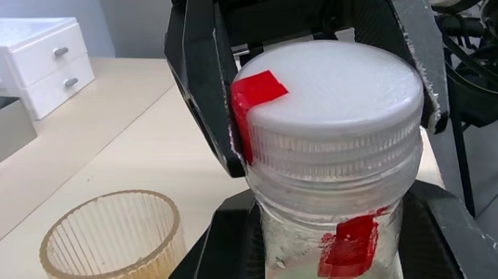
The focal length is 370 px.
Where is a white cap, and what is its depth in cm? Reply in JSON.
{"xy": [335, 144], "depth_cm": 6.1}
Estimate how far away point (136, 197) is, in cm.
22.6
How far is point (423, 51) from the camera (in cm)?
7.7
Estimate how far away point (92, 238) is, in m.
0.219
